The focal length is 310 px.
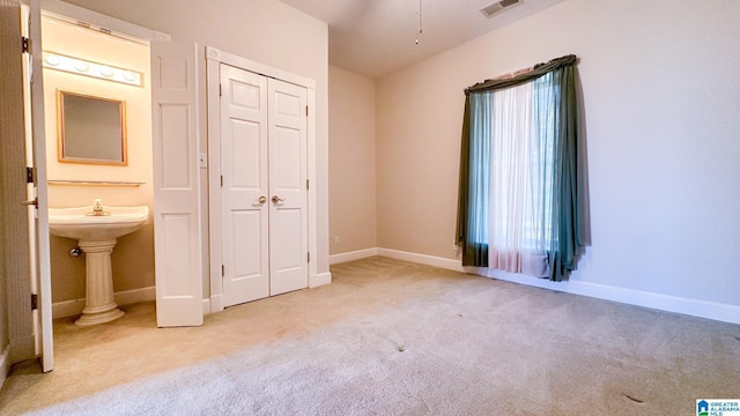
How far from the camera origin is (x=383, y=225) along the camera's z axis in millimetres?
5430

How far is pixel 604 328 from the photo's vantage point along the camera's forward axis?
2.41m

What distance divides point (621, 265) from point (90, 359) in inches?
173

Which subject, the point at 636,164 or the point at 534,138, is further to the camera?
the point at 534,138

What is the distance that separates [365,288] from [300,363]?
166 cm

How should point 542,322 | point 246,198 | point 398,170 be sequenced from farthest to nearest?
point 398,170 > point 246,198 > point 542,322

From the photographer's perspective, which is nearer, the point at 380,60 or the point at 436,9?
the point at 436,9

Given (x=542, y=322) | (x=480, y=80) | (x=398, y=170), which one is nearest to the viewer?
(x=542, y=322)

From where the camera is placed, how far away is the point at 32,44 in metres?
1.74

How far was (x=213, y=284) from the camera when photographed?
2.82 m

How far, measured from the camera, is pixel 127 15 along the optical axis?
97.1 inches

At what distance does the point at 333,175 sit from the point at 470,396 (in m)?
3.84

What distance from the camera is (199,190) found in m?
2.52

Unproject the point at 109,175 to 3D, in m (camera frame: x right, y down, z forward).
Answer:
(-2.57, -0.32, 3.02)

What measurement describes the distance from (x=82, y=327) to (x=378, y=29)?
417 centimetres

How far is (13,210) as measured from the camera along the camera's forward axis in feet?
6.45

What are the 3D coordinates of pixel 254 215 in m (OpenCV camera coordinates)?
(-1.17, 0.08, 3.11)

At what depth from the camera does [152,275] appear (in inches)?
125

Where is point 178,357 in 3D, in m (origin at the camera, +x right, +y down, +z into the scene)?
(-1.24, 0.97, 1.99)

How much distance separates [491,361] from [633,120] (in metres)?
2.67

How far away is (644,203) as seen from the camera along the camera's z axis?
9.43 ft

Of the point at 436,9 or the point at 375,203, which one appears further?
the point at 375,203

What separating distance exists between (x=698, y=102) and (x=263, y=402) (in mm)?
3947
